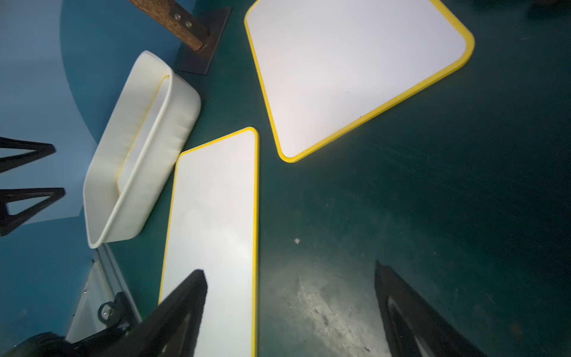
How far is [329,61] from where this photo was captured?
25.4 centimetres

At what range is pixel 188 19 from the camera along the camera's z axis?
1.286 feet

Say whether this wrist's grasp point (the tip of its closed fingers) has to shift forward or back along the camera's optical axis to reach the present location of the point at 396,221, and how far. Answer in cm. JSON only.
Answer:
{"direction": "forward", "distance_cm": 8.4}

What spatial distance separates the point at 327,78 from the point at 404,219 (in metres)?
0.172

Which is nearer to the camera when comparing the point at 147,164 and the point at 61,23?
the point at 147,164

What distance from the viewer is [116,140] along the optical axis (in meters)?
0.504

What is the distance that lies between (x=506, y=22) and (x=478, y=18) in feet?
0.065

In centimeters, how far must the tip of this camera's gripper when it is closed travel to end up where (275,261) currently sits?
15.2

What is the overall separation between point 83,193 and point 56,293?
0.929ft

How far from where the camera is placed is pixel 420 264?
0.164 meters

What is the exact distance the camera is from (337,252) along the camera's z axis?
0.660ft

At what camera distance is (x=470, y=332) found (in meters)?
0.141

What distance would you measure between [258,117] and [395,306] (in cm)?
27.1

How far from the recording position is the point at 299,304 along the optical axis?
0.692 feet

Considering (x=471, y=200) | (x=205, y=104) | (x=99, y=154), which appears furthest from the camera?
(x=99, y=154)

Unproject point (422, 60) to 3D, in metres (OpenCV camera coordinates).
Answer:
(0.134, -0.099, 0.194)

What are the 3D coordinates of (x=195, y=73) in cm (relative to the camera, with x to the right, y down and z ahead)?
(-20.1, -20.2, 44.8)

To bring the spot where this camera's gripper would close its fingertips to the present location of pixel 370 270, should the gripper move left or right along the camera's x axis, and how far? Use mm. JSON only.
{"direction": "right", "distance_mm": 77}

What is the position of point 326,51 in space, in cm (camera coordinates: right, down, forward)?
(5.3, -14.3, 26.1)

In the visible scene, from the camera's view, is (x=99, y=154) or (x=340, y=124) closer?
(x=340, y=124)

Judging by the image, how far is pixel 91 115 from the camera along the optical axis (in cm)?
47.1

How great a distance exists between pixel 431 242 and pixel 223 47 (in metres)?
0.451

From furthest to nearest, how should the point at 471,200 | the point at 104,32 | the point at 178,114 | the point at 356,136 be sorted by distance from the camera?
the point at 104,32, the point at 178,114, the point at 356,136, the point at 471,200

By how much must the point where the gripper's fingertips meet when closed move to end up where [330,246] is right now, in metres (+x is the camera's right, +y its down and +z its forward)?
(0.046, 0.023, 0.111)

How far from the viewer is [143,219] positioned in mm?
403

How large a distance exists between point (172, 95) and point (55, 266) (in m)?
0.561

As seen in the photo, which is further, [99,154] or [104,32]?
[99,154]
